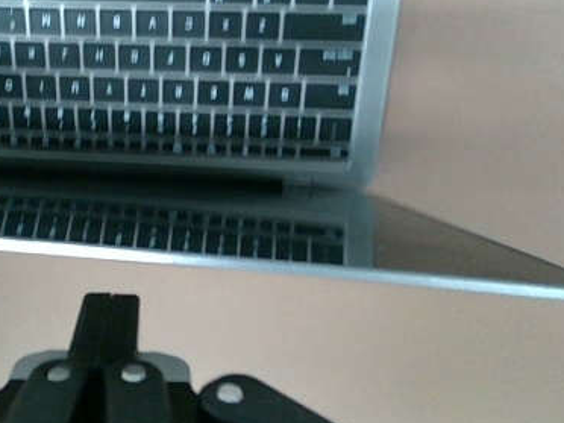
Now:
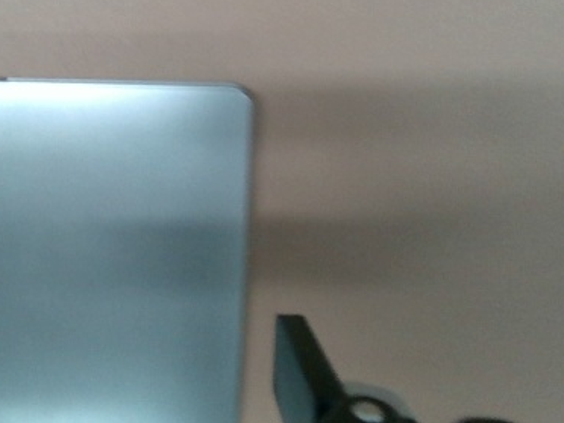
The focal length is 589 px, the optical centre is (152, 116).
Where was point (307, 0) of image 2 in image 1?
out of view
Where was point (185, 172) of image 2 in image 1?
out of view
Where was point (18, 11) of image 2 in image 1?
out of view
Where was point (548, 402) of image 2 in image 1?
out of view
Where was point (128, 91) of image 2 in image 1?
out of view
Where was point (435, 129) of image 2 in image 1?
out of view
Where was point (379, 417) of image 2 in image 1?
on the gripper
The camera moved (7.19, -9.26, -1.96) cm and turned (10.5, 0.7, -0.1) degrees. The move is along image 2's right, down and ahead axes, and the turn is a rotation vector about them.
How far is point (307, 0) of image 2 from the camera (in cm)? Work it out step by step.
In image 1: out of view, so can't triangulate
Depth: about 29.6 cm
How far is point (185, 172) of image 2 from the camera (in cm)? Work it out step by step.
In image 1: out of view, so can't triangulate
Depth: about 30.8 cm
